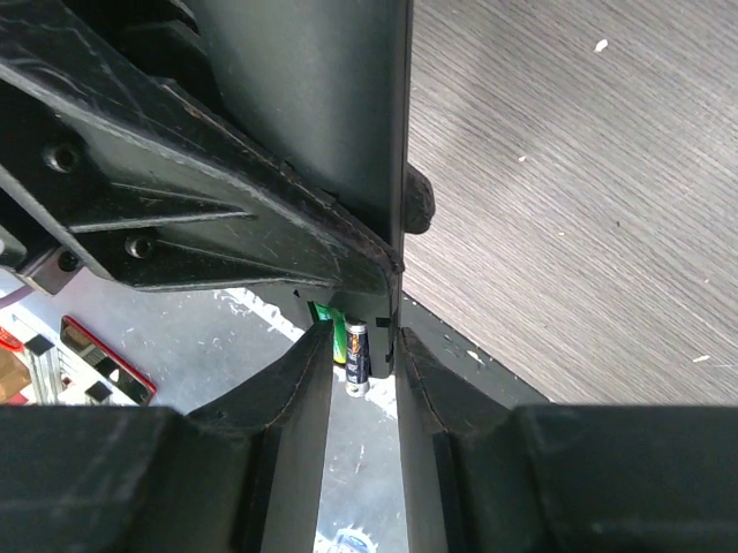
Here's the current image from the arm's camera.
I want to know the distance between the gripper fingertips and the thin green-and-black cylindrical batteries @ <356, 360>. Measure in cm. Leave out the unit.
1.8
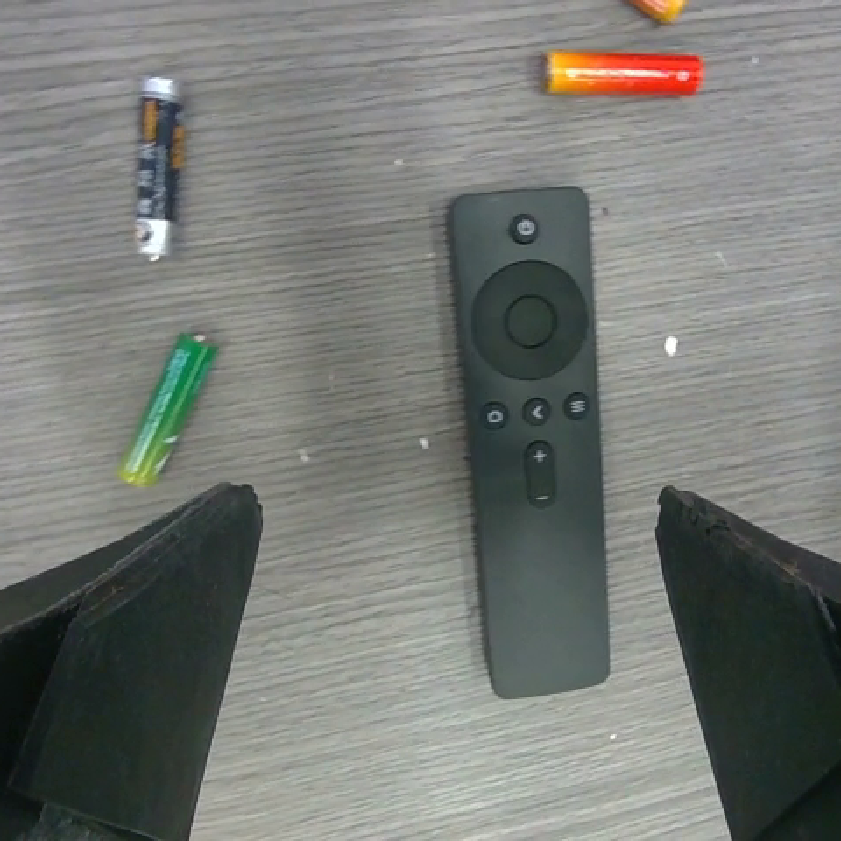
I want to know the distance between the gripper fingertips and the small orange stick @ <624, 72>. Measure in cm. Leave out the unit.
12.3
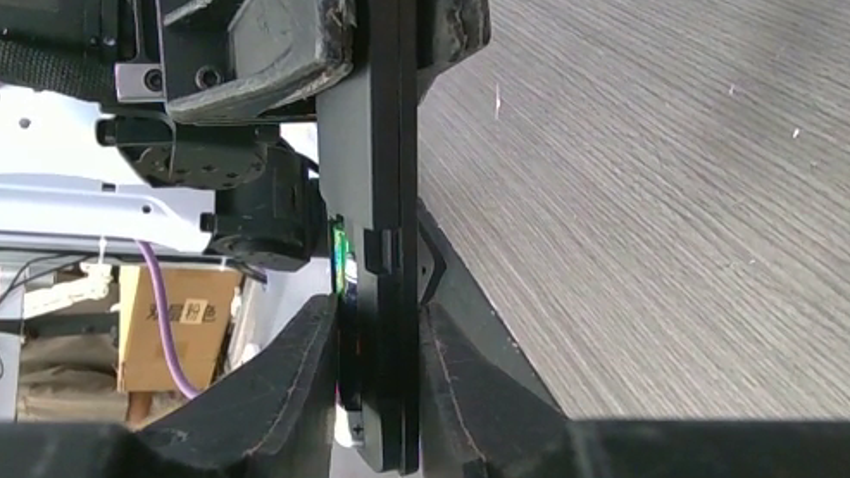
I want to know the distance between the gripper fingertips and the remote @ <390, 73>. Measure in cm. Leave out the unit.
5.8
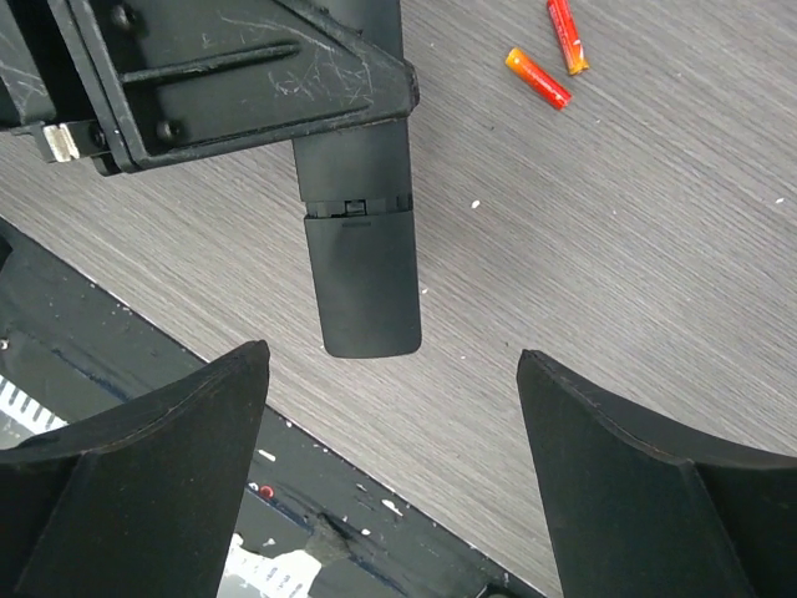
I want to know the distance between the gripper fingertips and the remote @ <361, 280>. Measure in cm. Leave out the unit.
3.5
